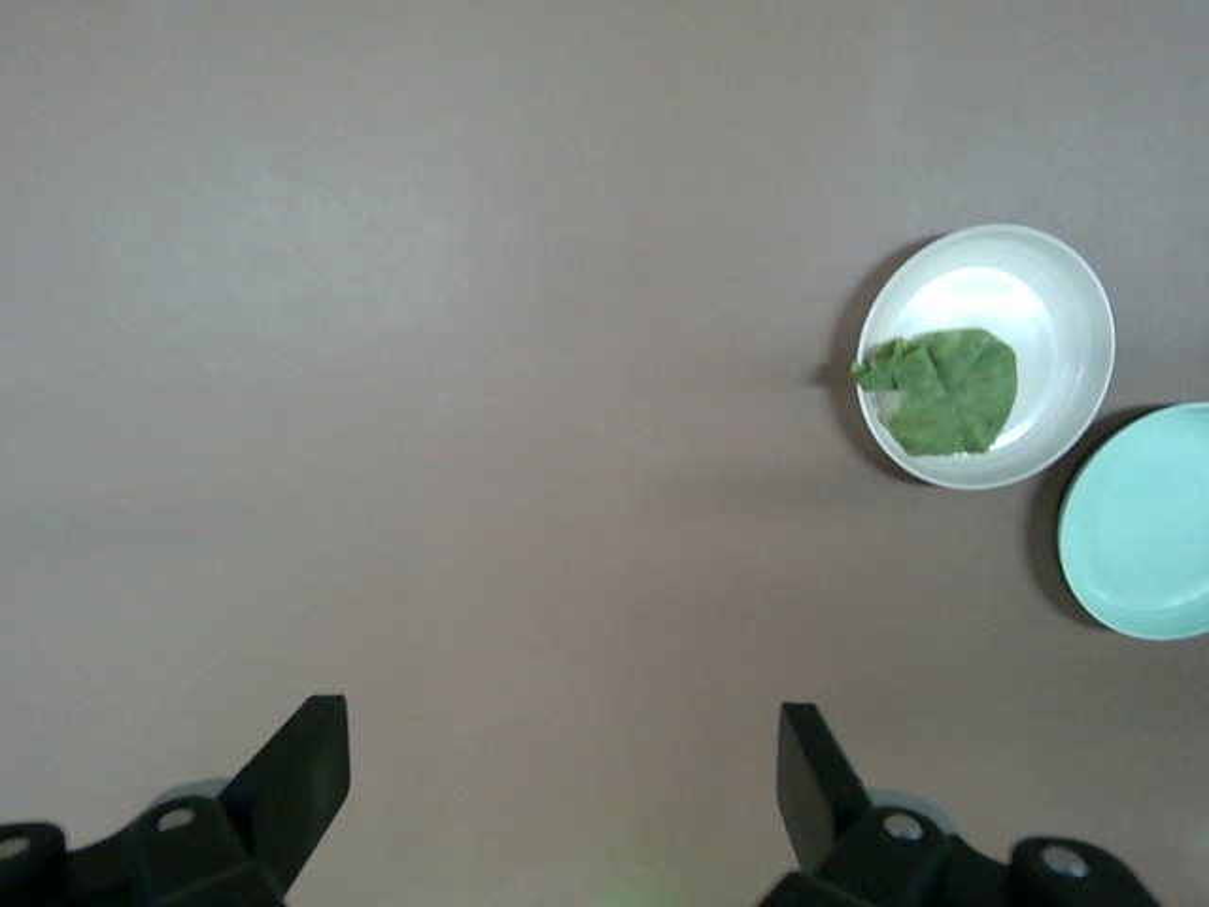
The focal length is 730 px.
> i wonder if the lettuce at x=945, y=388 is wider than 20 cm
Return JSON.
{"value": false}
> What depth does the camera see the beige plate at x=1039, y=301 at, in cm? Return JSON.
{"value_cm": 55.9}
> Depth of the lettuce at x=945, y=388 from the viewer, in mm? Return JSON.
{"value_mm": 562}
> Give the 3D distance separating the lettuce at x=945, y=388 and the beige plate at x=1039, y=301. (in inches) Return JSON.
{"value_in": 3.9}
